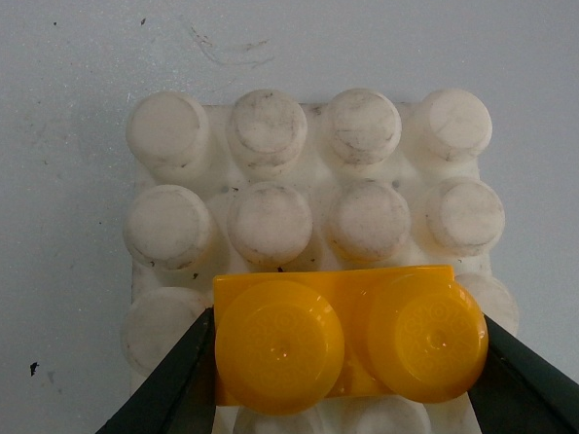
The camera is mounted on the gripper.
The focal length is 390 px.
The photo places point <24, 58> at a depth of 159 millimeters.
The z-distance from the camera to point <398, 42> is 169 millimeters.
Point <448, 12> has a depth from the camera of 173 millimeters.
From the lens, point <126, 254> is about 145 millimeters away.
